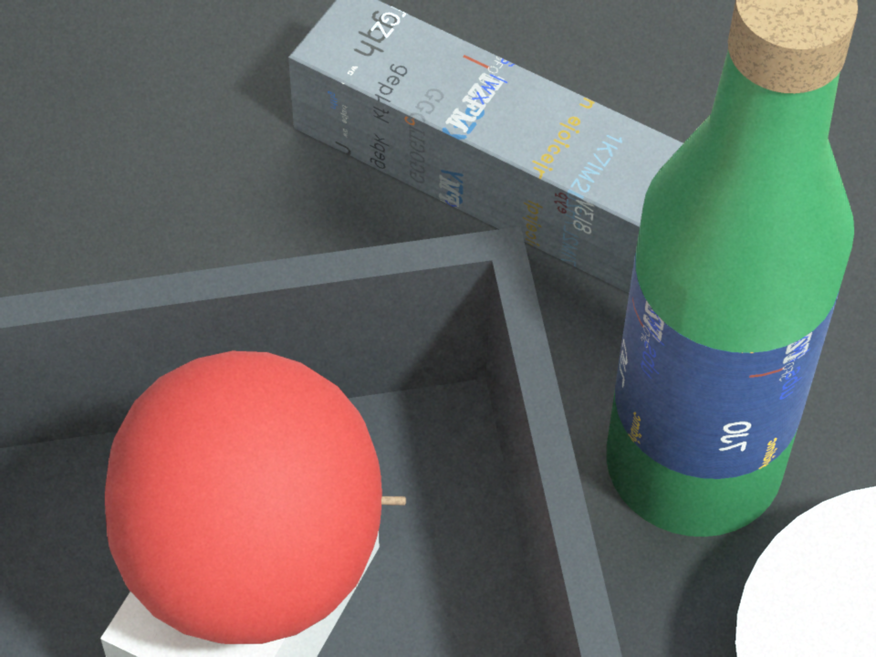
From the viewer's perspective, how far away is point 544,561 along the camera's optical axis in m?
0.660

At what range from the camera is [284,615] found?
1.946ft

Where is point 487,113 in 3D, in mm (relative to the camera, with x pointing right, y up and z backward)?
(17, 75, -755)

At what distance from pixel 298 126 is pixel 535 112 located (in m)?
0.096

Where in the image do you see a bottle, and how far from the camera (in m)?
(735, 279), 0.593 m

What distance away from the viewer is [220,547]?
22.76 inches

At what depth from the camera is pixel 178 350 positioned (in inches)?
27.37

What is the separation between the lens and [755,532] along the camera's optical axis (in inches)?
28.18

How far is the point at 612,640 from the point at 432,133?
218mm

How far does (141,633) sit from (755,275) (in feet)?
0.686

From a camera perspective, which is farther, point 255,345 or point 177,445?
point 255,345

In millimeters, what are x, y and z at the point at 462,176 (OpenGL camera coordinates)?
(9, 54, -766)

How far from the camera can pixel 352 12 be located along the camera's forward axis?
2.556 ft

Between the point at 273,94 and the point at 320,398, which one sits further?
the point at 273,94

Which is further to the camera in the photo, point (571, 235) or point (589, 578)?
point (571, 235)

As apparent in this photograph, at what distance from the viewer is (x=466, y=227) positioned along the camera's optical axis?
0.781 metres

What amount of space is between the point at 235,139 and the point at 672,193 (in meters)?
0.249

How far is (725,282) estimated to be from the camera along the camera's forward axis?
59.4cm
